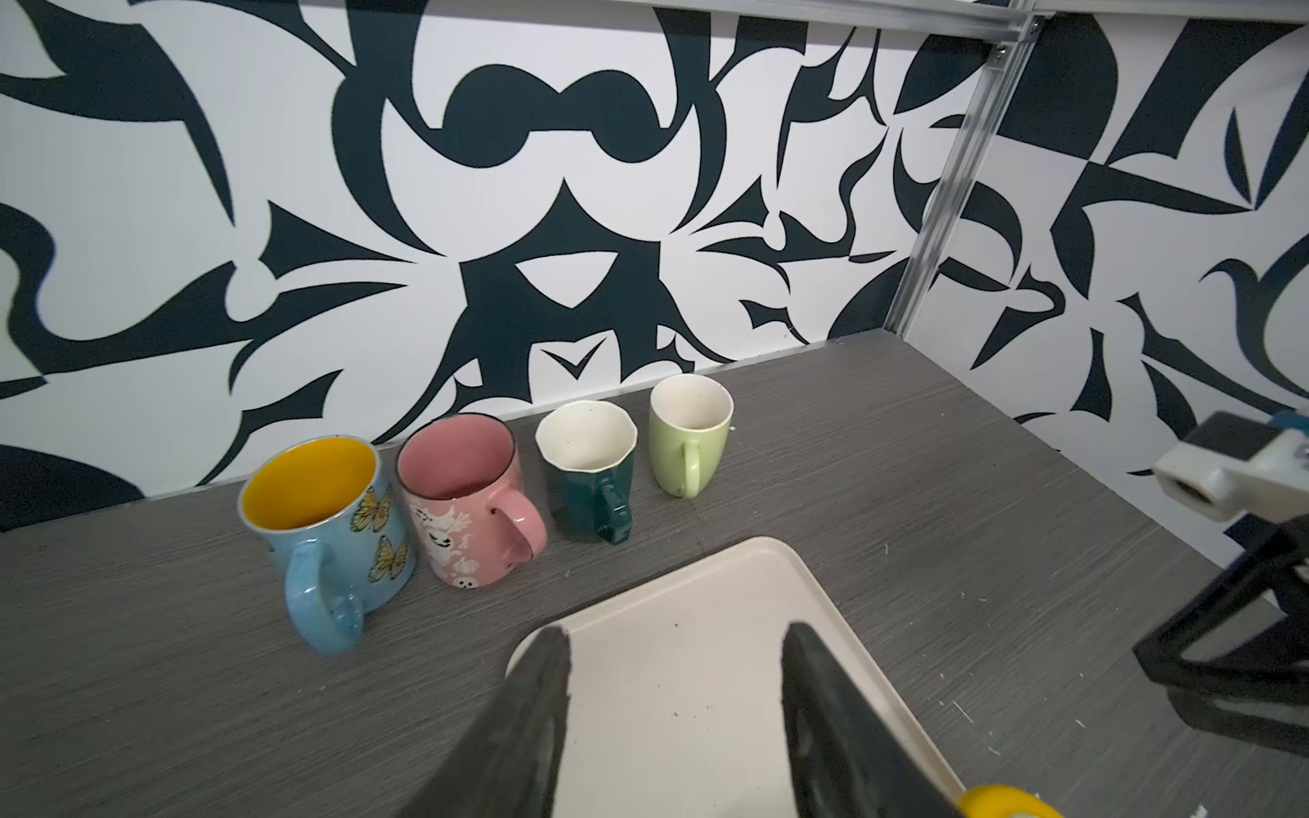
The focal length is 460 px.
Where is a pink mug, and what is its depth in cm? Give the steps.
Position in the image: (479, 526)
Edges: (441, 418), (498, 580)
Span in the image = √((498 − 441)² + (580 − 418)²) = 172 px
Physical span ≈ 13.7 cm
Distance from the camera = focal length × physical span ÷ span in the image = 460 × 13.7 ÷ 172 = 36.6 cm
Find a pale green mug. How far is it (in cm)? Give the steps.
Position in the image: (688, 399)
Edges: (691, 374), (691, 498)
Span in the image = 498 − 374 = 124 px
Physical span ≈ 12.4 cm
Distance from the camera = focal length × physical span ÷ span in the image = 460 × 12.4 ÷ 124 = 46.0 cm
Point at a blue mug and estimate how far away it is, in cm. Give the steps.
Position in the image: (316, 501)
Edges: (290, 448), (371, 611)
Span in the image = √((371 − 290)² + (611 − 448)²) = 182 px
Physical span ≈ 13.4 cm
Distance from the camera = focal length × physical span ÷ span in the image = 460 × 13.4 ÷ 182 = 33.9 cm
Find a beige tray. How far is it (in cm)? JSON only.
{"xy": [675, 745], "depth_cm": 32.5}
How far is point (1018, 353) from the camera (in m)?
0.687
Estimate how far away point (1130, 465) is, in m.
0.591
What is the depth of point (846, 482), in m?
0.531
